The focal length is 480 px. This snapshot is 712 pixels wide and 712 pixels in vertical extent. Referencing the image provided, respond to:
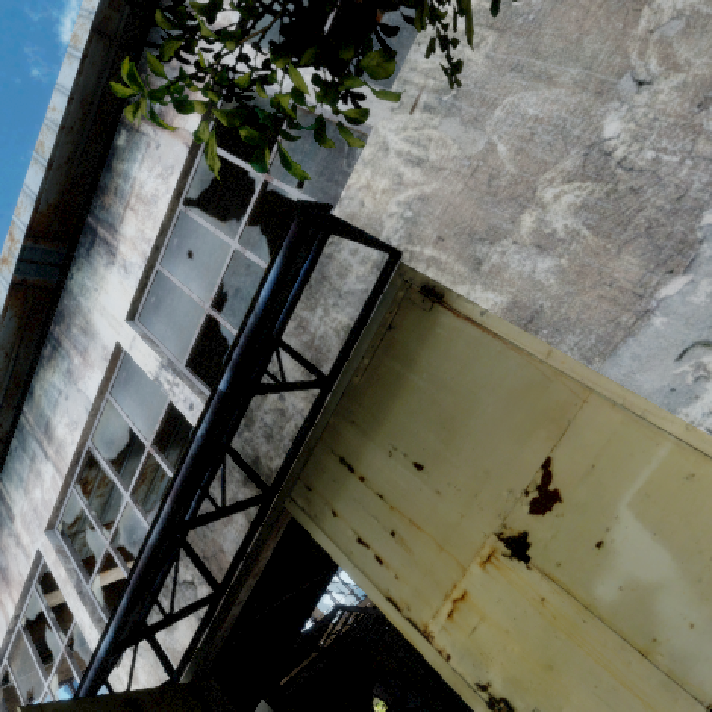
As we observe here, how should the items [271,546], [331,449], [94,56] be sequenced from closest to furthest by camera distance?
[331,449] < [271,546] < [94,56]

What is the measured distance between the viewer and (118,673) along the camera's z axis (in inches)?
273

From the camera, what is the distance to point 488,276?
13.5ft

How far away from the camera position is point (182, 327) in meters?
10.7

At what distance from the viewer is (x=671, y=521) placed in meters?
3.49

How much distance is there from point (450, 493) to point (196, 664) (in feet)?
13.5

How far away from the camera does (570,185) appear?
3772mm

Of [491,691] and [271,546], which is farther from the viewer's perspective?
[271,546]

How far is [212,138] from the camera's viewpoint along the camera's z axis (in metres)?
2.24

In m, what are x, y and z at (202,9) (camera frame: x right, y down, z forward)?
(-0.73, -1.65, 2.14)

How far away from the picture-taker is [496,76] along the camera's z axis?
404 centimetres

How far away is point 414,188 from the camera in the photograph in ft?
14.6

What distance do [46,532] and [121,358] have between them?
3.47 meters

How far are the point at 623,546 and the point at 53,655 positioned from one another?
1294 cm

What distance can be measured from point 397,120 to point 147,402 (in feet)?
29.6

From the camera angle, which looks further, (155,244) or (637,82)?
(155,244)

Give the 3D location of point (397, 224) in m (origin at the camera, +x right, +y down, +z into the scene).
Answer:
(0.39, -1.26, 4.56)

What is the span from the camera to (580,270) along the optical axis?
148 inches

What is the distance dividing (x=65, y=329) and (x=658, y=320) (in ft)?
26.9

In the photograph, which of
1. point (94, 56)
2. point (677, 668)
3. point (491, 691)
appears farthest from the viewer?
point (94, 56)

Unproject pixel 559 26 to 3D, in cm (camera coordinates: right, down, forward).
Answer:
(162, -264, 377)

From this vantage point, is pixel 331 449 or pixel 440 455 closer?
pixel 440 455

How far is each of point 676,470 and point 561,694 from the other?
189cm
